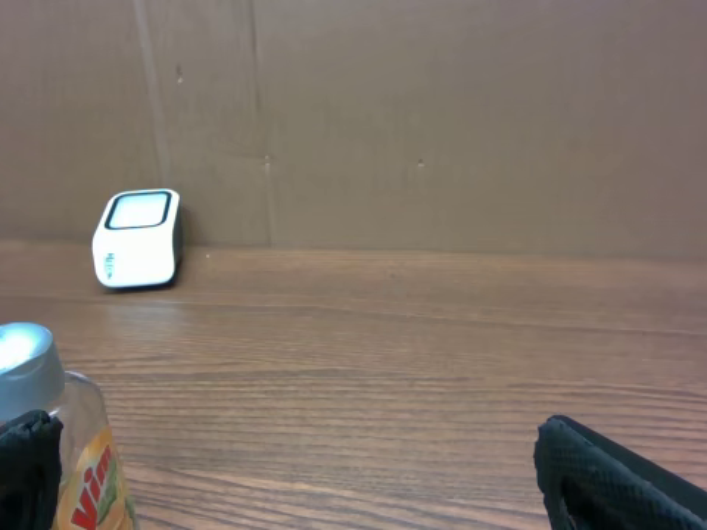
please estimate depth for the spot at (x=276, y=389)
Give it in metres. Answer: around 0.386 m
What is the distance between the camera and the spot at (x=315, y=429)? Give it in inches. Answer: around 13.7 in
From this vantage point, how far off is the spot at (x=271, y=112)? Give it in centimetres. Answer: around 57.7 cm
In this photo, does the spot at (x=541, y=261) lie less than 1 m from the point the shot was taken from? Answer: yes
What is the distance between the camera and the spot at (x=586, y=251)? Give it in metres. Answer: around 0.615 m
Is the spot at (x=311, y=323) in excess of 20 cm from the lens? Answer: yes
